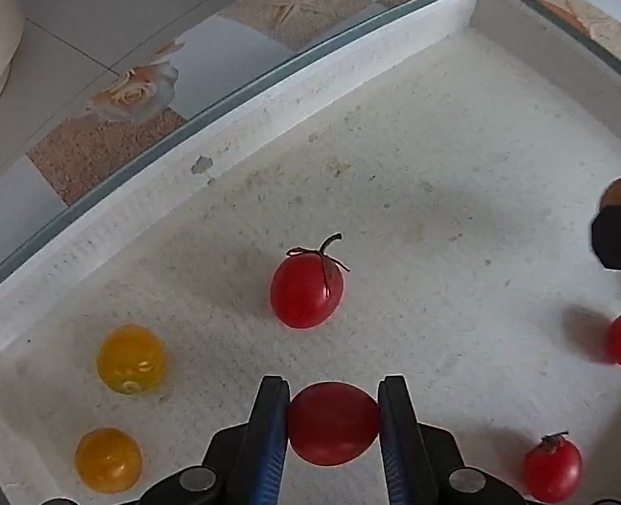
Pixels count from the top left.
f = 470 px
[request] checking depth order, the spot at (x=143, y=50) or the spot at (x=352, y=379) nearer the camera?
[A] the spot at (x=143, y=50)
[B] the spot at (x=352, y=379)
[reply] B
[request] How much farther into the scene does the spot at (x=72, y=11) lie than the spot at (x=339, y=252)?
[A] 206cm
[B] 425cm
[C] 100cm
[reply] C
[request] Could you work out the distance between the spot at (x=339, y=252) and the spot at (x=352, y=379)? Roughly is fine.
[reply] 4cm
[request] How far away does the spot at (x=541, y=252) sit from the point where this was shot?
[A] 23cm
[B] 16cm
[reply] B
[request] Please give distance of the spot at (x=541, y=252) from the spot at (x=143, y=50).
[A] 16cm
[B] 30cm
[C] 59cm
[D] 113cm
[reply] D
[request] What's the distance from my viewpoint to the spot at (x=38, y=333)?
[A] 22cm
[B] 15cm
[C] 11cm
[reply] B
